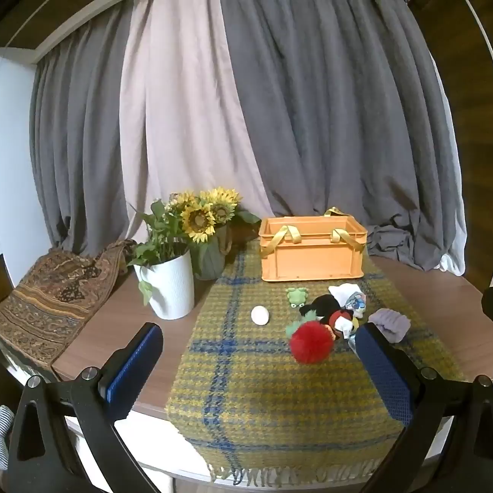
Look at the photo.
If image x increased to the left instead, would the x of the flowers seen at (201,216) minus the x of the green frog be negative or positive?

Positive.

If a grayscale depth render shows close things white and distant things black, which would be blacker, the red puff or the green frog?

The green frog.

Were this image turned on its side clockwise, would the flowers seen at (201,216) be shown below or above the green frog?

Above.

